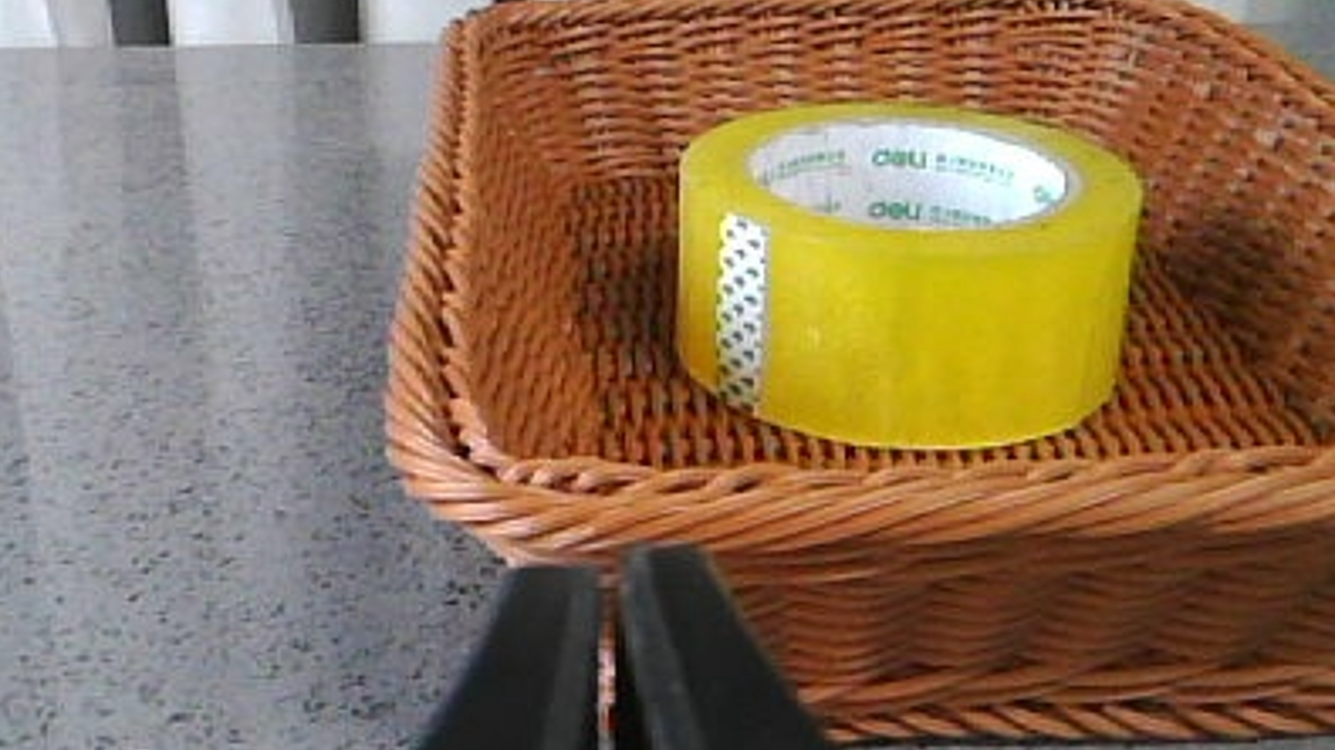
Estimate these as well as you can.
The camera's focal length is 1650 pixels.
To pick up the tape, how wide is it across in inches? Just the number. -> 4.1
